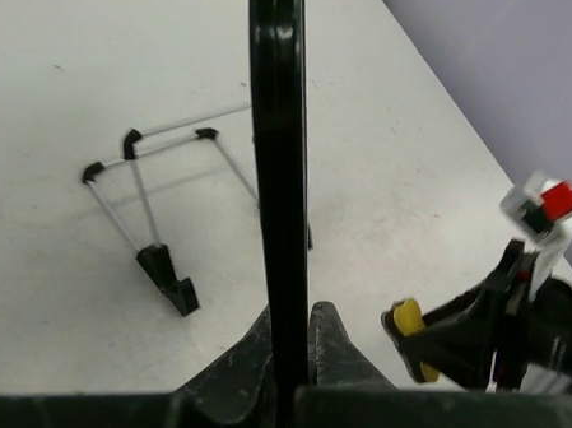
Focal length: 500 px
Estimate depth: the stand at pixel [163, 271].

Measured from the camera, the stand at pixel [163, 271] is 0.436 m away.

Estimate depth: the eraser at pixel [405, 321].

Measured from the camera, the eraser at pixel [405, 321] is 0.407 m away.

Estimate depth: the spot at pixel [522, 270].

Measured from the camera, the spot at pixel [522, 270] is 0.337 m away.

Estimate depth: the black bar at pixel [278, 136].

Measured from the camera, the black bar at pixel [278, 136] is 0.060 m away.

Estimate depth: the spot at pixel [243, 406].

Measured from the camera, the spot at pixel [243, 406] is 0.072 m away.

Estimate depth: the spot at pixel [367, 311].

Measured from the camera, the spot at pixel [367, 311] is 0.542 m away.

